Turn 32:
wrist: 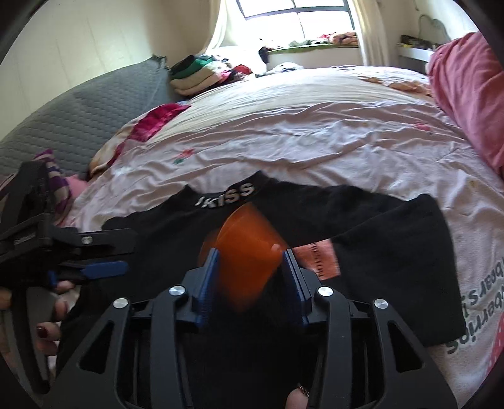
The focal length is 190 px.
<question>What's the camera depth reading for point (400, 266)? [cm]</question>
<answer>12.8 cm</answer>
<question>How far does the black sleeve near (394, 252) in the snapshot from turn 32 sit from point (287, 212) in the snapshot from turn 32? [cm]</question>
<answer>12.9 cm</answer>
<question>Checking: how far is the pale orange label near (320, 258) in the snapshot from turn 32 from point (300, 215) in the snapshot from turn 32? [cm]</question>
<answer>6.1 cm</answer>
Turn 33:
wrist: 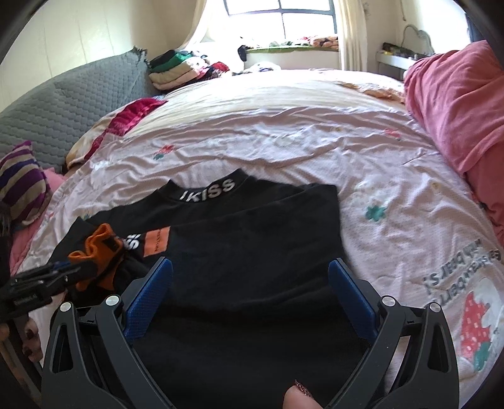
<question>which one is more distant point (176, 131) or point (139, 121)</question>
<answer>Point (139, 121)</answer>
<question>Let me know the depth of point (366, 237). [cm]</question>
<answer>20.0 cm</answer>
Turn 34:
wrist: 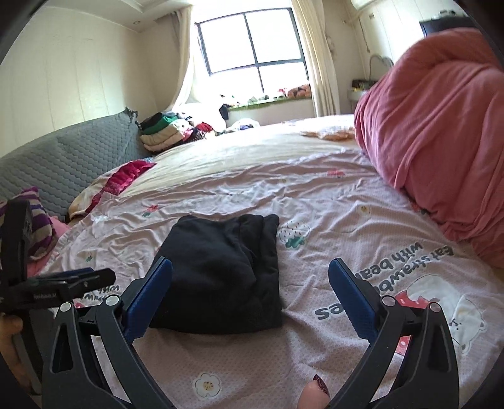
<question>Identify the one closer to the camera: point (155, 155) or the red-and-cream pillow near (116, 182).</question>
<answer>The red-and-cream pillow near (116, 182)</answer>
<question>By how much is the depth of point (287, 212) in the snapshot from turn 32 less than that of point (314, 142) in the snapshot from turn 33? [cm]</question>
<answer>13.9 cm</answer>
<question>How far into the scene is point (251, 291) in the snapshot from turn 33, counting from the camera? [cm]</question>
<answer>18.1 cm</answer>
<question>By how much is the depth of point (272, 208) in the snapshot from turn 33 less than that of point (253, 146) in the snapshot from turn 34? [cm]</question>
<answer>77.9 cm</answer>
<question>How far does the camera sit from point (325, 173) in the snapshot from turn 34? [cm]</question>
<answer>53.1 cm</answer>
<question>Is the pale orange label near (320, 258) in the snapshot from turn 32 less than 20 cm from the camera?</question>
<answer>Yes</answer>
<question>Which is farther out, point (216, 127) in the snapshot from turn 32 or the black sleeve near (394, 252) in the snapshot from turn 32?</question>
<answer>Point (216, 127) in the snapshot from turn 32</answer>
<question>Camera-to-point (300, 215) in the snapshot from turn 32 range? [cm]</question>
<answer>21.3 cm</answer>
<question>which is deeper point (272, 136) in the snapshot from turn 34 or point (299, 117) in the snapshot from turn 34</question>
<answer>Point (299, 117) in the snapshot from turn 34</answer>
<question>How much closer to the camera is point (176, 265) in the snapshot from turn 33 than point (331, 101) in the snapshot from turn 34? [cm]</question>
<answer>213.6 cm</answer>
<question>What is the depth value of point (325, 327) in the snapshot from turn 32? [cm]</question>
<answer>6.0 cm</answer>
